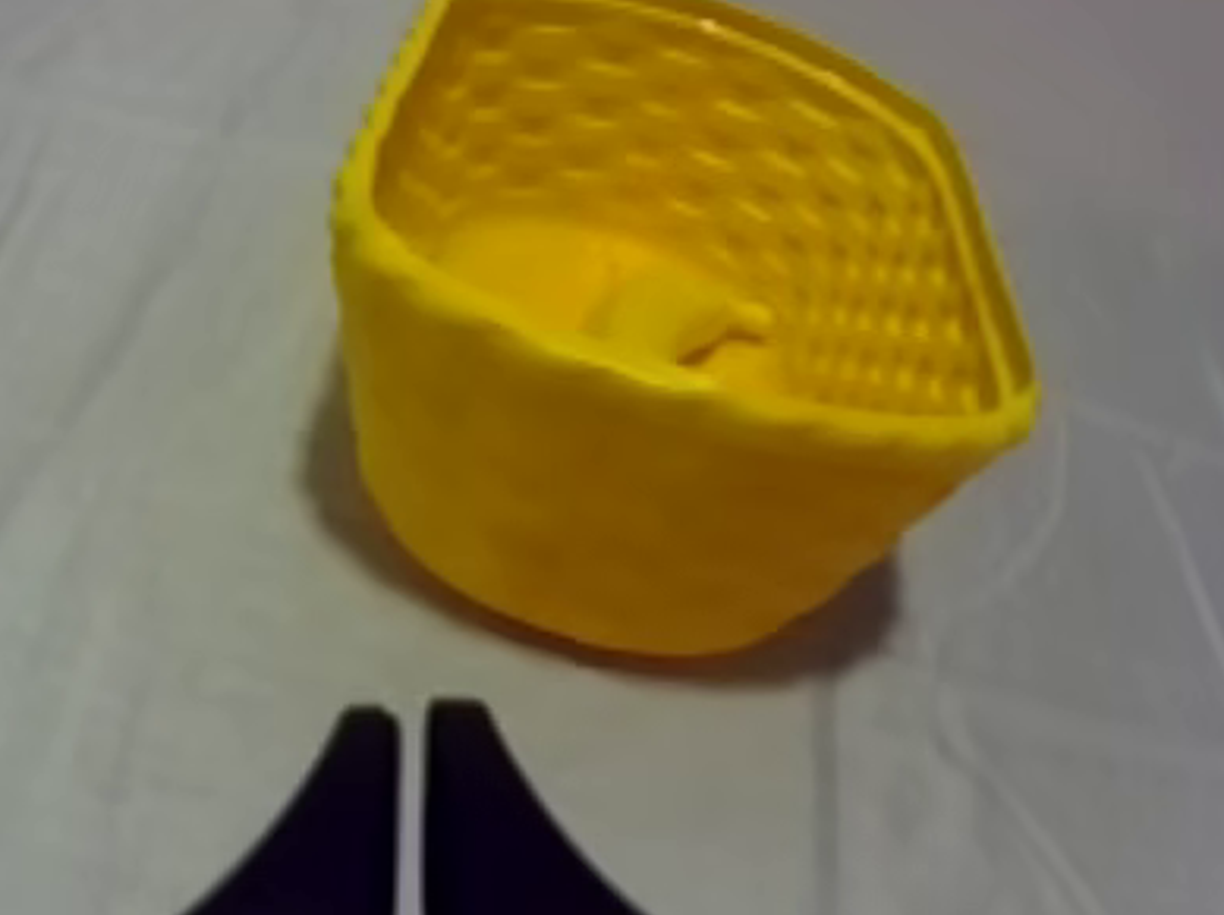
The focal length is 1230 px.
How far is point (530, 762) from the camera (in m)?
0.308
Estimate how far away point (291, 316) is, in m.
0.399
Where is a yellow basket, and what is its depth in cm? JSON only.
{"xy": [649, 495], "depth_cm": 27.1}
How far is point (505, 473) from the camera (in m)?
0.280
